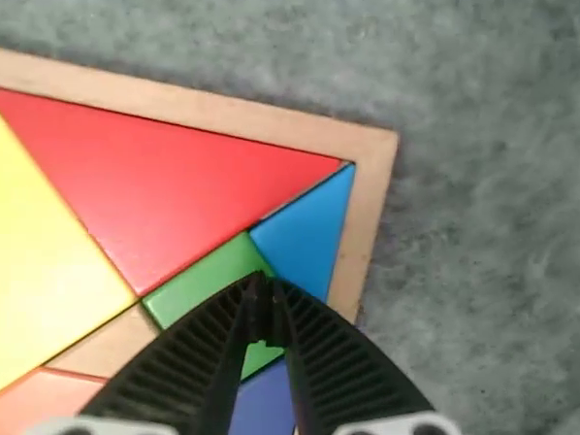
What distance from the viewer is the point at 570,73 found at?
123 millimetres

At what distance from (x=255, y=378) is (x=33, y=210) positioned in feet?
0.264

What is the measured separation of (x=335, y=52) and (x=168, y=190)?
61 mm

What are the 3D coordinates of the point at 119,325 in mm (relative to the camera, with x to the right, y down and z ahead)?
(-50, 32, 129)

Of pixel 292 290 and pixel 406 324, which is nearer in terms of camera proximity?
pixel 292 290

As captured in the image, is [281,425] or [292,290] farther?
[281,425]

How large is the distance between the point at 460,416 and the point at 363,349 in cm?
7.0

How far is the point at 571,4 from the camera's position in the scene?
12.0 centimetres

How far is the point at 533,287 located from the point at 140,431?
11.7 centimetres

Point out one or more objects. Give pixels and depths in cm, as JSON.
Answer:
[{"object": "tray", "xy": [373, 208], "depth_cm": 12.3}]

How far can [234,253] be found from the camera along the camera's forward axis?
0.415ft

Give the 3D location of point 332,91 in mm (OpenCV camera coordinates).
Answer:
(12, -36, 125)

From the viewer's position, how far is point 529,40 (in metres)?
0.122

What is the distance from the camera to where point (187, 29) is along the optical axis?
0.405ft

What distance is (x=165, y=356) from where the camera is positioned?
0.302 feet

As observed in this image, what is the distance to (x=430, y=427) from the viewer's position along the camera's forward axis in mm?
76

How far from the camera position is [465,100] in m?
0.125
